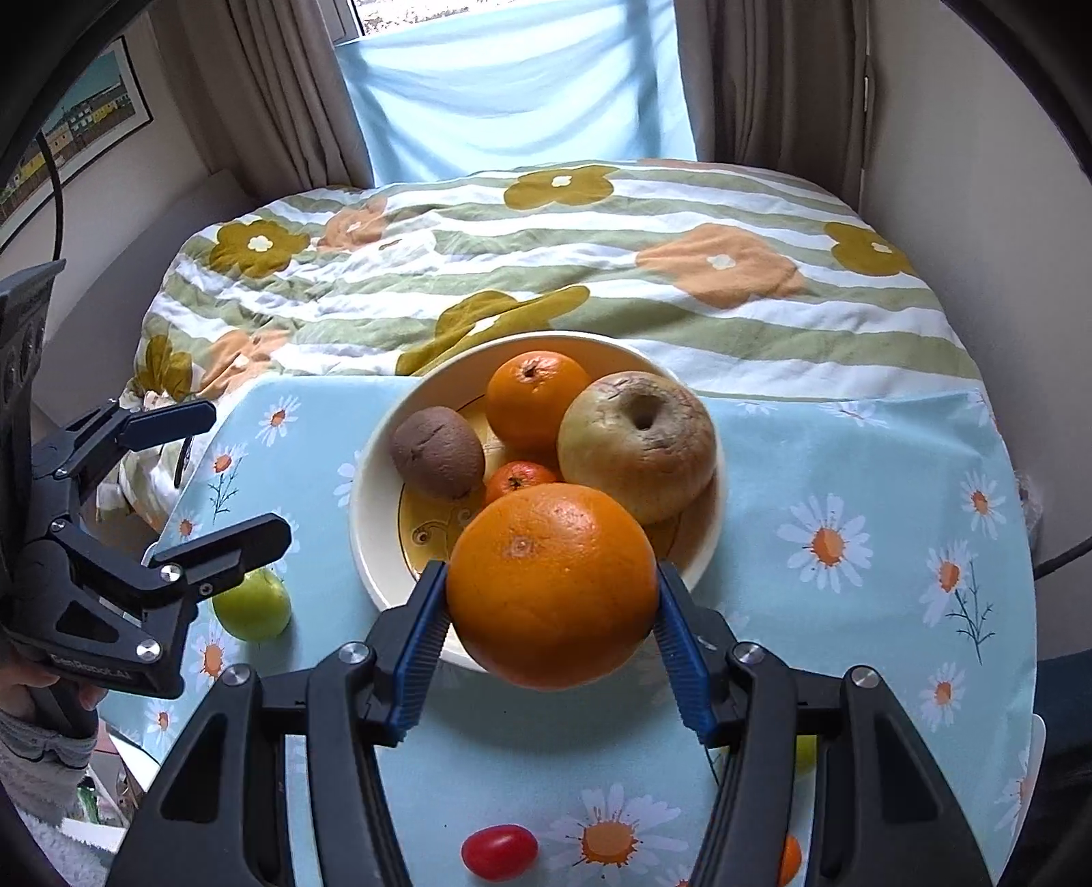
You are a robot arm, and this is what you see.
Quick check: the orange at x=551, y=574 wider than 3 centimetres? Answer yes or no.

yes

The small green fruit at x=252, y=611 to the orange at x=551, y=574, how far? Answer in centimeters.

approx. 20.2 centimetres

